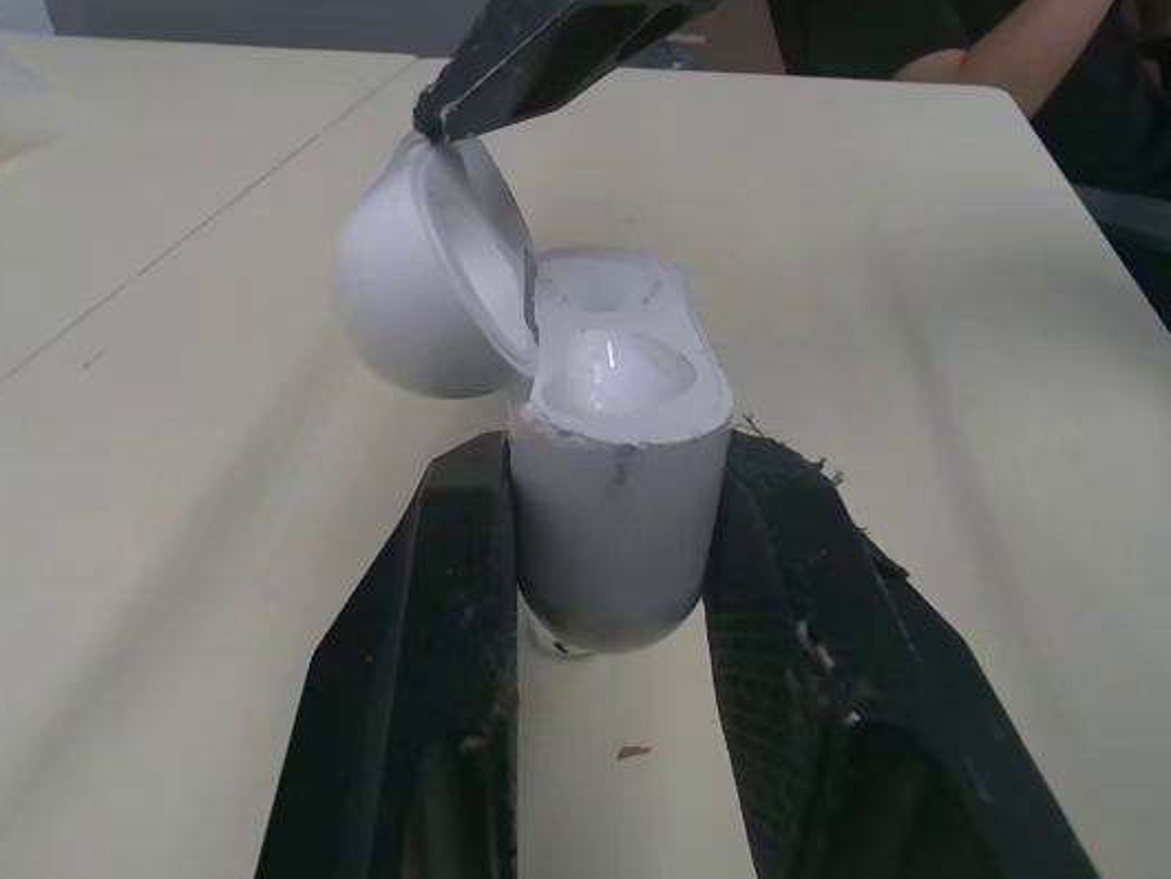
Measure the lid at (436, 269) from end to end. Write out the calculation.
Physical span ≈ 2.4 cm
Opposite edges: (432, 144), (440, 393)
Span in pixels = √((440 - 432)² + (393 - 144)²) = 249 px
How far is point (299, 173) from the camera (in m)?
0.43
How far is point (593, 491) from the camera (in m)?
0.07
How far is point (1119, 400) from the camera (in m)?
0.27
